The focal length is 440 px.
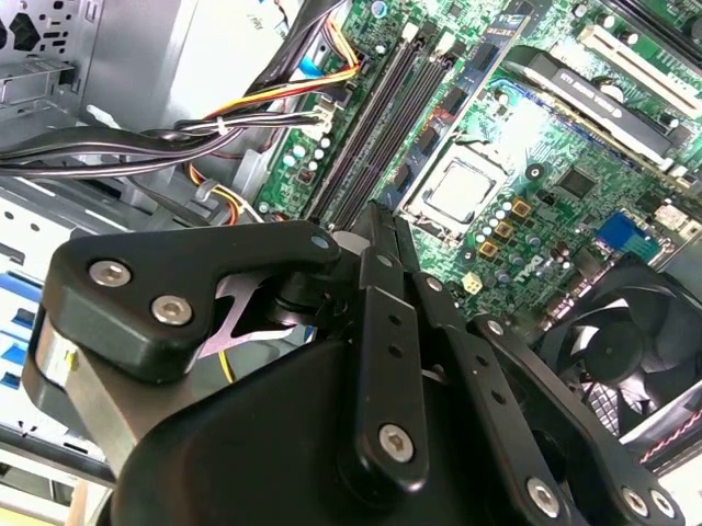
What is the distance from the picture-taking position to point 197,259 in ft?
0.286

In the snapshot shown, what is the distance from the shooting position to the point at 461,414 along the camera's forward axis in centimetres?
8.3

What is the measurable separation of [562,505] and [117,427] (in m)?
0.069

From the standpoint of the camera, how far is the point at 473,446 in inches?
3.01

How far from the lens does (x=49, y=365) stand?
0.079 meters

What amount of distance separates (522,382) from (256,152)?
0.809ft

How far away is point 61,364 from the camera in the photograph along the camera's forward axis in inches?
2.98

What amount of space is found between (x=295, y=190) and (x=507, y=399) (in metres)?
0.246

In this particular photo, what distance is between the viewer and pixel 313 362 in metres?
0.082

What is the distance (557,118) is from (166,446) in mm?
291

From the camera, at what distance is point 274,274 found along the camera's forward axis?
0.346 ft

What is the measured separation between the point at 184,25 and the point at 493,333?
275 millimetres

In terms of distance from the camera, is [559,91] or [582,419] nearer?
[582,419]

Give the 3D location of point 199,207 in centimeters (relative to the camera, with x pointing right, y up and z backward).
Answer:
(-10.2, 3.6, -29.4)

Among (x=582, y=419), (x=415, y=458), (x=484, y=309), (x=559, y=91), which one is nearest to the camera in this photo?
(x=415, y=458)

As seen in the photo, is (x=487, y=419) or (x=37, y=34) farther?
(x=37, y=34)

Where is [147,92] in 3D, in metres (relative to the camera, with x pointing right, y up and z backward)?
(-0.139, 0.116, -0.297)

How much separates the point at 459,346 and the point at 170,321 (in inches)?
2.39

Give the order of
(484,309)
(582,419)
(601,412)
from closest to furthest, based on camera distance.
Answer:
(582,419) < (601,412) < (484,309)

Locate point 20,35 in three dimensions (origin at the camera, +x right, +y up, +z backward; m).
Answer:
(-0.181, 0.124, -0.237)

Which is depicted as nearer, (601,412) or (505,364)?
(505,364)

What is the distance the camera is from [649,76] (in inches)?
9.80

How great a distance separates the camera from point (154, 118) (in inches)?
11.99
